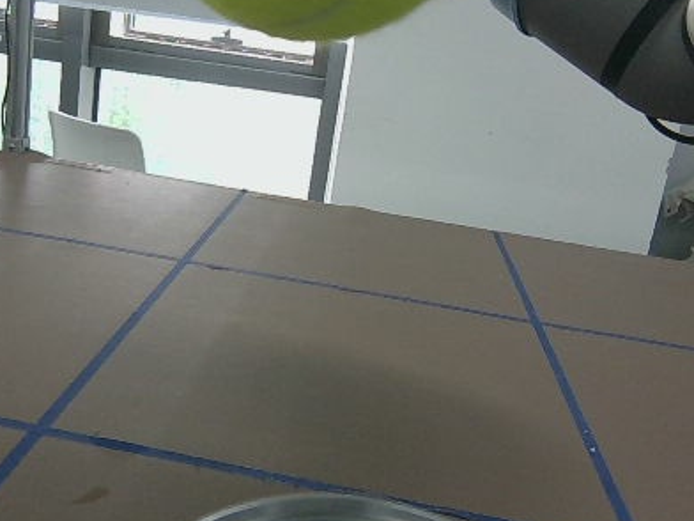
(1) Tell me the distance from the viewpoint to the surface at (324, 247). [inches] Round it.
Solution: 42 inches
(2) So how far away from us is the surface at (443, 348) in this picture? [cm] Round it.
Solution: 81 centimeters
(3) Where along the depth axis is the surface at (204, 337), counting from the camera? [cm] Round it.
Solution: 74 centimeters
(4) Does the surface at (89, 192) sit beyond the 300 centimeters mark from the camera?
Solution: no
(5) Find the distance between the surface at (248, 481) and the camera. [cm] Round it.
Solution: 54 centimeters
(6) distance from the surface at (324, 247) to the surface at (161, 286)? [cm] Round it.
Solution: 28 centimeters
